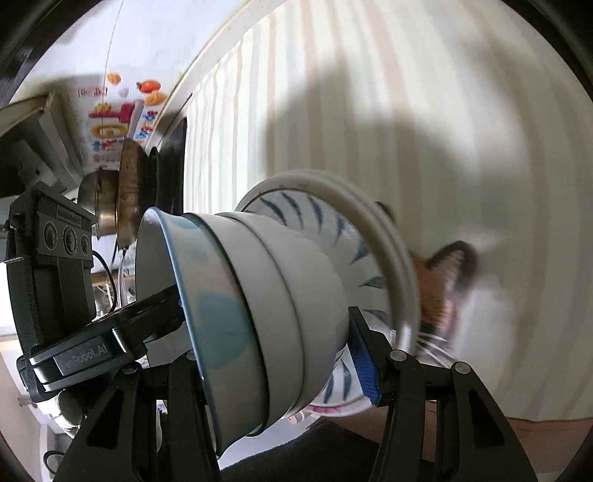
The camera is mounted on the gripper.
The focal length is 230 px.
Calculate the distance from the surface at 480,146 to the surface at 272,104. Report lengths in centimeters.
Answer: 19.5 cm
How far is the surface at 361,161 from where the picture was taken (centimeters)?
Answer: 14.5 cm
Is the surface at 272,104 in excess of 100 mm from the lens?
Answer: yes
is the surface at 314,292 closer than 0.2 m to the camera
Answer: yes
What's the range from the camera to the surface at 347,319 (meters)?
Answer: 0.104 m
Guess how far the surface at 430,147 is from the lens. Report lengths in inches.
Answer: 4.3 in
